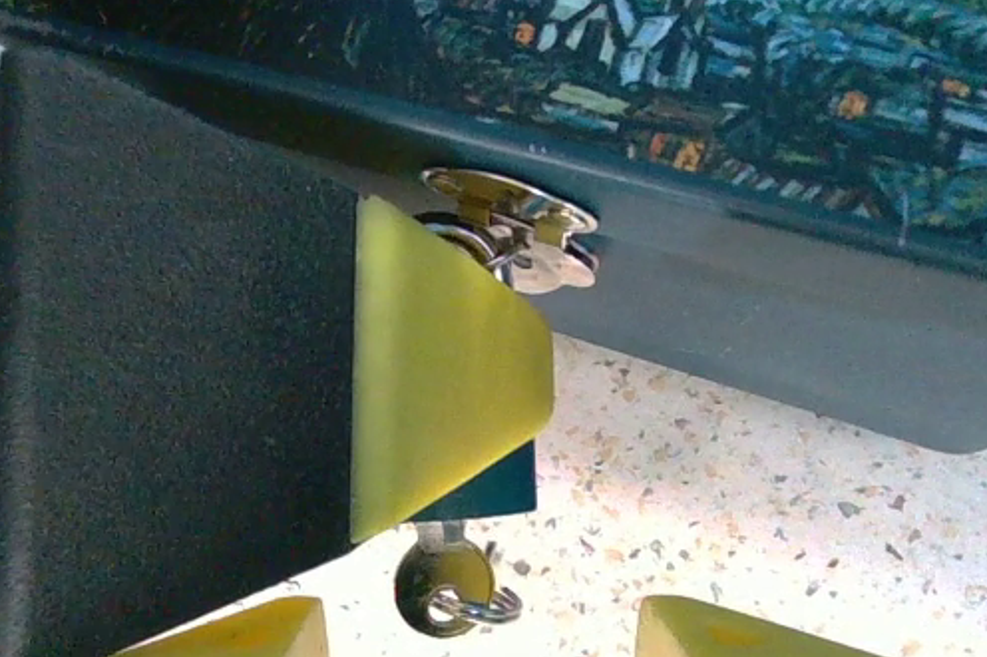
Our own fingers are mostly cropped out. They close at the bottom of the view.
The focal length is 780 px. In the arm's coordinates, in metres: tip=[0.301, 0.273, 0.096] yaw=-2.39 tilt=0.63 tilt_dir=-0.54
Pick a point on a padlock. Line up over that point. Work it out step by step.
Padlock: pixel (500, 488)
Spot straight below the gripper: (552, 551)
Offset right in the image ≈ 0.001 m
Offset up in the image ≈ 0.017 m
Image right, in the arm's axes = (cos(yaw), sin(yaw)) = (cos(-2.39), sin(-2.39)) = (-0.731, -0.683)
Image up, in the arm's axes = (-sin(yaw), cos(yaw)) = (0.683, -0.731)
Move = offset right × image right + offset up × image up = 0.001 × (-0.731, -0.683) + 0.017 × (0.683, -0.731) = (0.011, -0.013) m
Target = tip + move = (0.301, 0.273) + (0.011, -0.013) = (0.312, 0.260) m
Length of the move = √(0.011² + (-0.013)²) = 0.017 m
Lined up already (within 0.02 m)? 0.017 < 0.02, so yes
